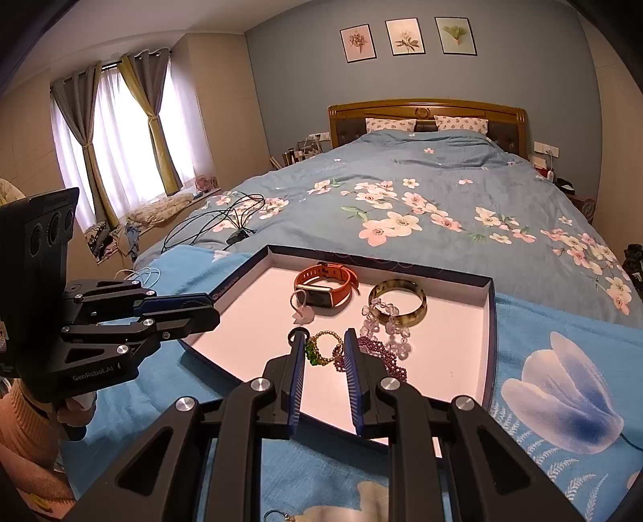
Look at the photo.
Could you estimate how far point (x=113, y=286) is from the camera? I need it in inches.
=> Its depth is about 5.6 inches.
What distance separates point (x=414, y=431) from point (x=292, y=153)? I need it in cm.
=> It comes to 263.6 centimeters.
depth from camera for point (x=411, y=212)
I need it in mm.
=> I'd say 582 millimeters.
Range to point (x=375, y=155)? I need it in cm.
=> About 124.1 centimeters from the camera.
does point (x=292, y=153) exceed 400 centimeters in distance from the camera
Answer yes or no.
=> no
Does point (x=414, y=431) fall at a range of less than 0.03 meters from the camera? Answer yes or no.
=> no
